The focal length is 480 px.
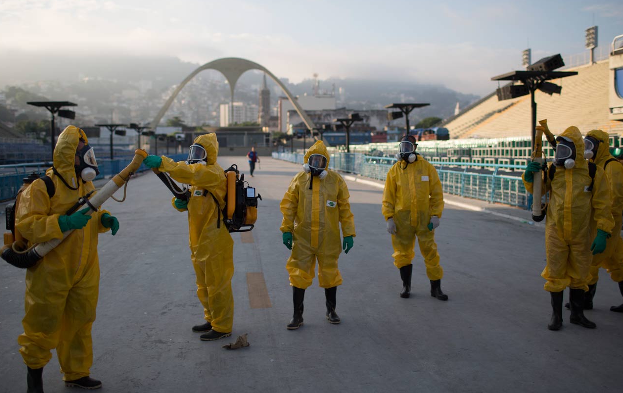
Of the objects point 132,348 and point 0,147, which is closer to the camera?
point 132,348

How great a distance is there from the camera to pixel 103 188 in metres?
3.49

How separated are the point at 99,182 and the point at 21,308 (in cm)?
2007

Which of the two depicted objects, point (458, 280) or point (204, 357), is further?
point (458, 280)

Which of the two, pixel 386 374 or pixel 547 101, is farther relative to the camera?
pixel 547 101

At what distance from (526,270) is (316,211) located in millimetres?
3991

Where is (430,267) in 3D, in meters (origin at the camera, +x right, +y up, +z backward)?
(1.44, -0.85, -5.77)

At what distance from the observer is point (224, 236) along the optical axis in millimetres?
4437

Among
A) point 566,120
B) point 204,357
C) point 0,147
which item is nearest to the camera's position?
point 204,357

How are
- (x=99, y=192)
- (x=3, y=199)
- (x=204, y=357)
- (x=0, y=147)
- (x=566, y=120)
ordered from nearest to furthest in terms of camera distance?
(x=99, y=192), (x=204, y=357), (x=3, y=199), (x=0, y=147), (x=566, y=120)

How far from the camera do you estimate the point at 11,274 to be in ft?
22.4

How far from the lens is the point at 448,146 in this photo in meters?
27.9

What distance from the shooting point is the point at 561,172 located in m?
4.83

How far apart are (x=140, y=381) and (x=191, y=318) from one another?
4.62 ft

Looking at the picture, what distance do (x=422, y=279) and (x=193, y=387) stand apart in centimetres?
398

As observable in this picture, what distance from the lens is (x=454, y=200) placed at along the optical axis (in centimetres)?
1590

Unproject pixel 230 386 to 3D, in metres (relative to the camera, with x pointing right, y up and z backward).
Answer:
(-0.61, -1.42, -3.59)

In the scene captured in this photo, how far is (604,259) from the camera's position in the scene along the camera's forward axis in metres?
5.13

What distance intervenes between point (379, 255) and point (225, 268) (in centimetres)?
421

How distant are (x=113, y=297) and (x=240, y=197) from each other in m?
2.43

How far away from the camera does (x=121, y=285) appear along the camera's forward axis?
6.32 m

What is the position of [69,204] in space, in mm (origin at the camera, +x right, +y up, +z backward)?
(-1766, -55, -3516)

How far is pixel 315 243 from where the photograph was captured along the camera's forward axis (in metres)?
4.84
